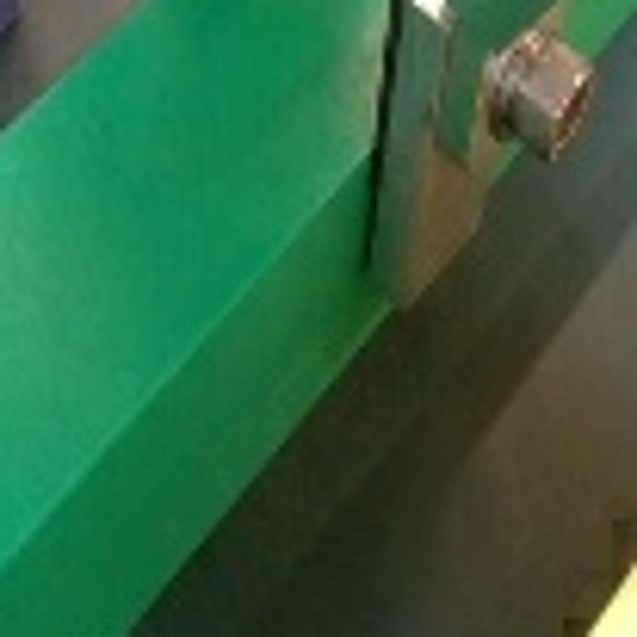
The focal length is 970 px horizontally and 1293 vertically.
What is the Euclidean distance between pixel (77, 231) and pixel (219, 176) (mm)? 19 mm.
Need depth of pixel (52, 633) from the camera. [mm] 116 mm.
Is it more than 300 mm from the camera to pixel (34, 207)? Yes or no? No.
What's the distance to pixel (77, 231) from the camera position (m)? 0.117 m.
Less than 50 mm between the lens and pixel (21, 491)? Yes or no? No.
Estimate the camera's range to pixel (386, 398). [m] 0.152 m.
